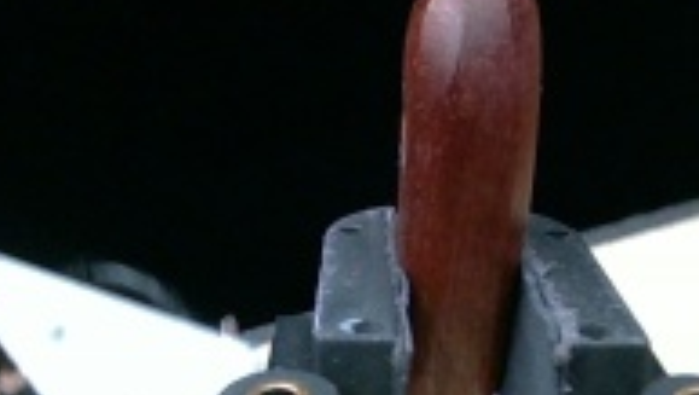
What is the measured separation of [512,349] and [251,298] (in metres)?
1.179

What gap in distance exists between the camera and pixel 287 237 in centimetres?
120.7

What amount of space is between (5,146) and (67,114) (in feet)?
0.300

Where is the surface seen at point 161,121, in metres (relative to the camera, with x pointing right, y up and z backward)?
(-0.253, 0.102, -1.072)

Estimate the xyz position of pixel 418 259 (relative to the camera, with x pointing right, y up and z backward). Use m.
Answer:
(0.008, -0.007, -0.087)

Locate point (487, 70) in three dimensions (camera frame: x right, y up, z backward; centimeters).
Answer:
(1.4, 1.3, -8.1)

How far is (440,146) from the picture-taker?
0.276ft

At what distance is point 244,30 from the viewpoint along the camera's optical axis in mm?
1040

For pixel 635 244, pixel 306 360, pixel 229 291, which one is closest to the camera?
pixel 306 360

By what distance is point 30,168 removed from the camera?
1062mm

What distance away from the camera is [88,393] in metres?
0.222

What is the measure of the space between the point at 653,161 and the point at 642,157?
26 millimetres

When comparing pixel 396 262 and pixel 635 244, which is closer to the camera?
pixel 396 262

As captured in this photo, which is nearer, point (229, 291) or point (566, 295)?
point (566, 295)

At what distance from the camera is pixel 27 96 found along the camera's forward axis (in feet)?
3.328

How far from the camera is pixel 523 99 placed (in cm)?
8.3

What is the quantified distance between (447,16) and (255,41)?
3.268 ft

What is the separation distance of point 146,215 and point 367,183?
0.327m

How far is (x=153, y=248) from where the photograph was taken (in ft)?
3.814

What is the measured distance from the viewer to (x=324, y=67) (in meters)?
1.092

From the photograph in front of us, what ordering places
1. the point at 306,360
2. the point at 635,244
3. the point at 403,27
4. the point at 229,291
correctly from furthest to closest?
1. the point at 229,291
2. the point at 403,27
3. the point at 635,244
4. the point at 306,360
